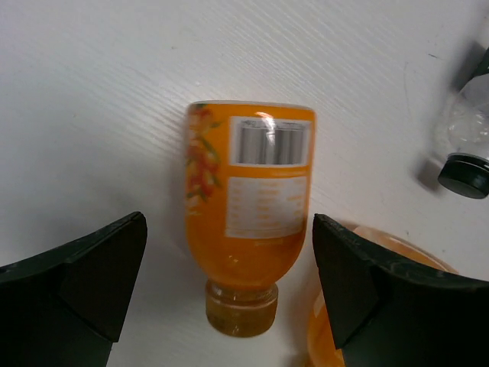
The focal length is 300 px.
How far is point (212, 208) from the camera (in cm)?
13.0
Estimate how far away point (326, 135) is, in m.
0.201
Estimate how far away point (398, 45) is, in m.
0.207
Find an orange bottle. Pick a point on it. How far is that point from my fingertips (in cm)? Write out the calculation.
Where the fingertips would meet: at (227, 220), depth ≈ 14.9 cm
Orange bottle: at (250, 156), depth ≈ 12.1 cm
Ahead = object depth − fingertip depth = 12.1 − 14.9 = -2.8 cm
Right of the fingertips ≈ 1.0 cm
Down from the fingertips ≈ -2.9 cm
Distance = √(ahead² + right² + down²) = √((-2.8)² + 1.0² + (-2.9)²) = 4.2 cm
